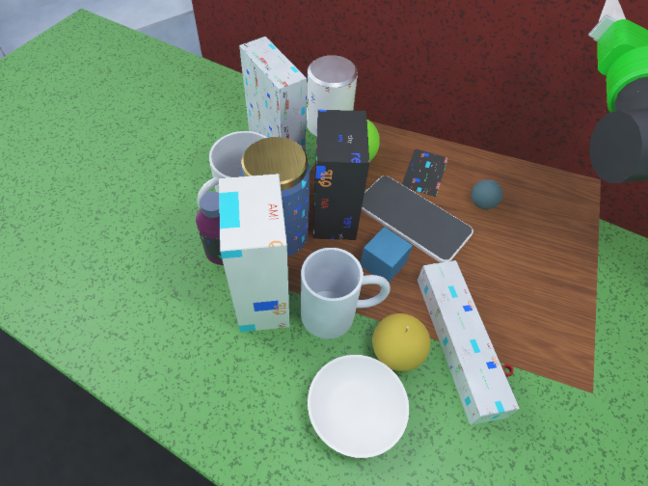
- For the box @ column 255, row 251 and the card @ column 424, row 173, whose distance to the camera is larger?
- The card.
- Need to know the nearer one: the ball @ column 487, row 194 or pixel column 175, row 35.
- The ball @ column 487, row 194.
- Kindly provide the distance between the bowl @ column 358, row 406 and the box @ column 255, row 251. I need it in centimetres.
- 22.6 centimetres.
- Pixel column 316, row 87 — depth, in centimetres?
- 69.8 centimetres.
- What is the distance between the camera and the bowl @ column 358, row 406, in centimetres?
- 53.8 centimetres.
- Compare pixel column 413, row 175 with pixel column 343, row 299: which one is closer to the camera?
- Pixel column 343, row 299.
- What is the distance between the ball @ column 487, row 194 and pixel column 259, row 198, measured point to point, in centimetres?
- 35.9 centimetres.
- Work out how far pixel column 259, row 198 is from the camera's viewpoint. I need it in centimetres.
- 46.8 centimetres.
